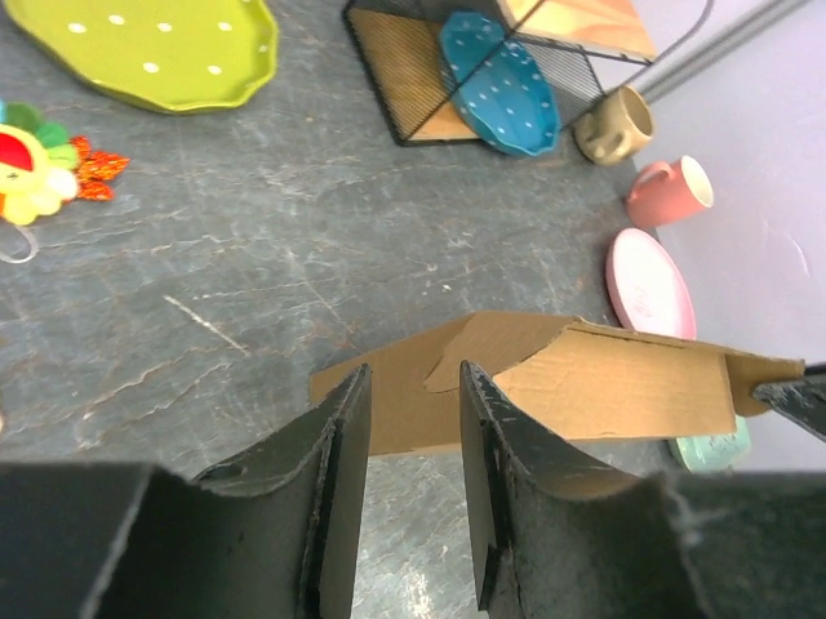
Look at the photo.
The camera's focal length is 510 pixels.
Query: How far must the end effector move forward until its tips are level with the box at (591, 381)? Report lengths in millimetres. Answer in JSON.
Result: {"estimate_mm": 68}
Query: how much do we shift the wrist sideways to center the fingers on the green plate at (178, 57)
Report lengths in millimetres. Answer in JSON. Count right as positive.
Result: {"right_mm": -184}
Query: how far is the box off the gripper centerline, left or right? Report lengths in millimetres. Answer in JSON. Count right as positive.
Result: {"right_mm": 97}
